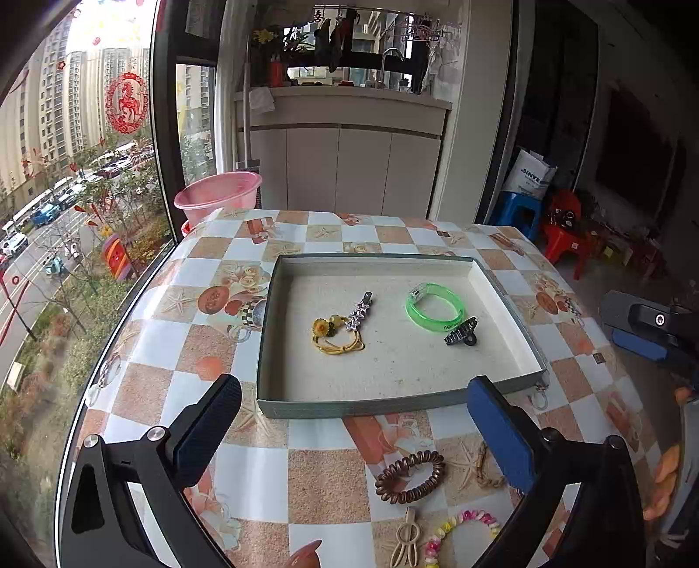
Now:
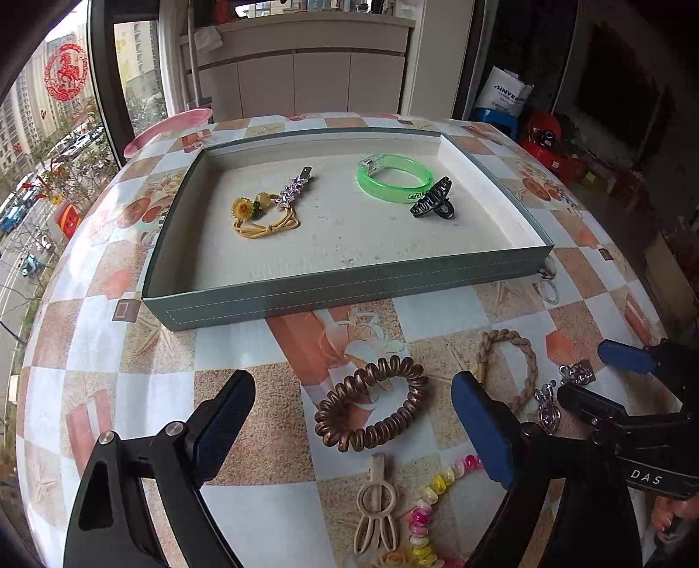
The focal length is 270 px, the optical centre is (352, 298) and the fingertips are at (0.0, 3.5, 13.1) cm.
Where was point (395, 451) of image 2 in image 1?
[422, 506]
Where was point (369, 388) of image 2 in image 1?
[410, 468]
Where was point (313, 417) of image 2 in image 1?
[373, 484]
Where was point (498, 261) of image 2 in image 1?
[503, 385]
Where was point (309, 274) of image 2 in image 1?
[374, 399]
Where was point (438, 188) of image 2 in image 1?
[467, 324]
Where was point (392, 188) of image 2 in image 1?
[432, 321]
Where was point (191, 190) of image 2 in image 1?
[274, 299]
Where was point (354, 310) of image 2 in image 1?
[402, 417]
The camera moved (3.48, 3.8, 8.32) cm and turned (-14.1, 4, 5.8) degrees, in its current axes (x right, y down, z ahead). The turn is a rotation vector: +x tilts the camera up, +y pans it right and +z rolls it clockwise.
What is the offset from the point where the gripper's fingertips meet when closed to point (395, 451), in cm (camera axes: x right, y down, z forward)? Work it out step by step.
Same point in image 1: (422, 506)
Lens distortion: too large to triangulate
Depth by eye ≈ 11.9 cm
Right of the camera ≈ 2.2 cm
Down from the camera ≈ 7.7 cm
Offset = (right, down, depth) − fingertips = (2.2, 7.7, 11.9) − (0.0, 3.5, 13.1) = (2.2, 4.2, -1.2) cm
Would closing now pinch that exact spot? no
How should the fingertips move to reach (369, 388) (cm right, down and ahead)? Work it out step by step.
Same point in image 1: (410, 468)
Lens distortion: too large to triangulate
Depth by eye ≈ 13.9 cm
Right of the camera ≈ 0.9 cm
Down from the camera ≈ 4.8 cm
Offset = (right, down, depth) − fingertips = (0.9, 4.8, 13.9) − (0.0, 3.5, 13.1) = (0.9, 1.3, 0.8) cm
Would closing now pinch that exact spot? maybe
